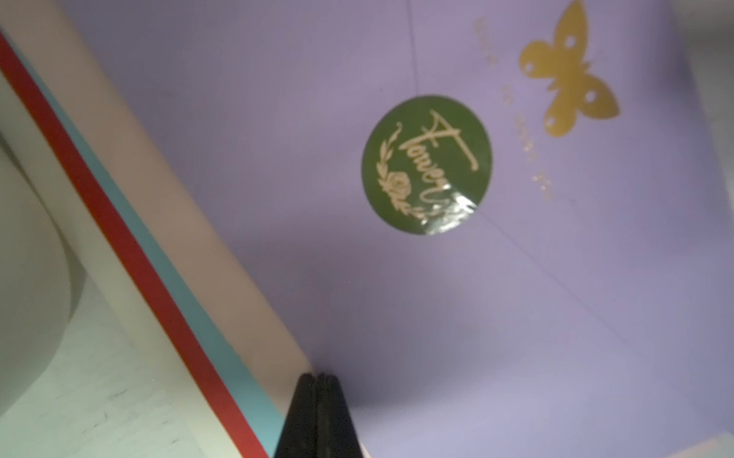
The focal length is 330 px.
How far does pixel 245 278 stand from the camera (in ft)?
0.301

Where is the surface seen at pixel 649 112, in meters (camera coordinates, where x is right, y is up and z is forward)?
(0.063, 0.025, 0.081)

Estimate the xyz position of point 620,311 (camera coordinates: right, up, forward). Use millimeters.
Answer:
(64, -19, 94)

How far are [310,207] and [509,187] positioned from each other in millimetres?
50

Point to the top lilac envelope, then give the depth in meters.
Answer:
(369, 298), 0.096 meters

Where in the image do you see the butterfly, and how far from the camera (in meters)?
[569, 69], 0.077 meters

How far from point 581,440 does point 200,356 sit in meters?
0.115

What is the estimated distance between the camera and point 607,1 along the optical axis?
7.4 centimetres

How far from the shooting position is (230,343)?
98 millimetres

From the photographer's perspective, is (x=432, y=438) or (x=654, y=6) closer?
(x=654, y=6)

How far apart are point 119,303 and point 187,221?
3.4 cm

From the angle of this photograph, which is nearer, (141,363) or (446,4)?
(446,4)

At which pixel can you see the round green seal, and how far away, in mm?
(425, 166), 83 mm

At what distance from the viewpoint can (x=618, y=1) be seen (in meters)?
0.074

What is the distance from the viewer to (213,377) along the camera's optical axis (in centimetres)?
10.1

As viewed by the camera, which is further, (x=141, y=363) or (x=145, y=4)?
(x=141, y=363)

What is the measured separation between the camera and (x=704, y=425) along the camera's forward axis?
108 millimetres

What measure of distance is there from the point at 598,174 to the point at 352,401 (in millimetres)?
89

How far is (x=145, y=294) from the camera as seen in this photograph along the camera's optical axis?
9.1cm

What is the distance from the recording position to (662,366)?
100mm
